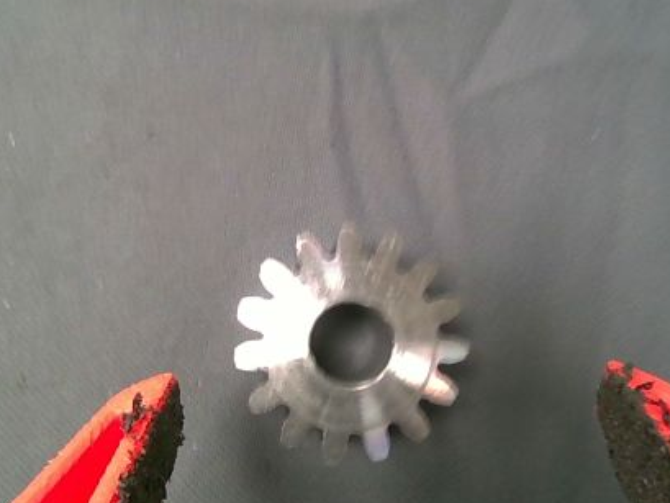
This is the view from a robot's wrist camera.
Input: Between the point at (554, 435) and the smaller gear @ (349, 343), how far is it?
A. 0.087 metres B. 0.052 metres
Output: B.
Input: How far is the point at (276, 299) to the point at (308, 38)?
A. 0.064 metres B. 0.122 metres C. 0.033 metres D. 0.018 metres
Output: A.
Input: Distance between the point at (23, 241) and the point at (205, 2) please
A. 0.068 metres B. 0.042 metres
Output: A.
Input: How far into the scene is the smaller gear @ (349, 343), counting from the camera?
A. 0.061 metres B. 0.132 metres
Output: B.
